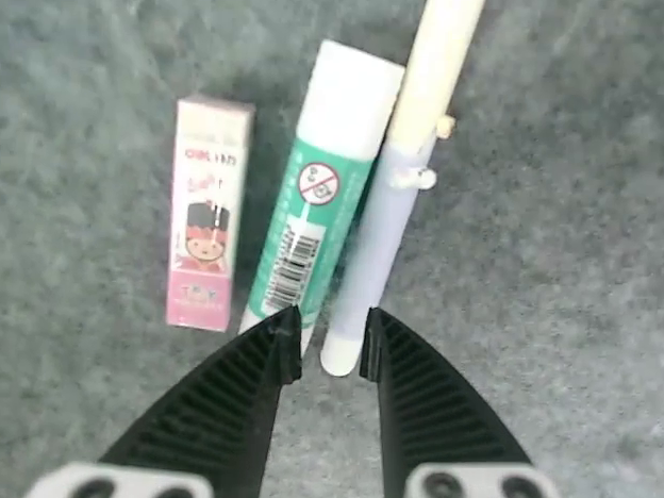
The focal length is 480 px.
Estimate the distance between the camera and the spot at pixel 134,354. Round it. Reply in plain English.
Answer:
6 inches from the camera.
From where this photo was taken, how far away is the loose pen seen at 402,173? Round it. Reply in plain English.
Answer:
Maybe 5 inches.
I'd like the distance from the camera to the green glue stick seen at 324,184. Round it. Reply in plain English.
Answer:
Depth: 5 inches.
How much distance separates the camera from the pink box seen at 208,211? Round it. Reply in plain English.
Answer:
5 inches.
Of the spot at pixel 123,56 and the spot at pixel 212,405, which lies nearer to the camera? Reply in plain English.
Answer:
the spot at pixel 212,405
What depth would a depth sensor at the camera report for the spot at pixel 615,396? Round it. Reply in plain English.
Answer:
6 inches.
Say the depth of the spot at pixel 55,53. Round it. Reply in plain English.
Answer:
5 inches, roughly.
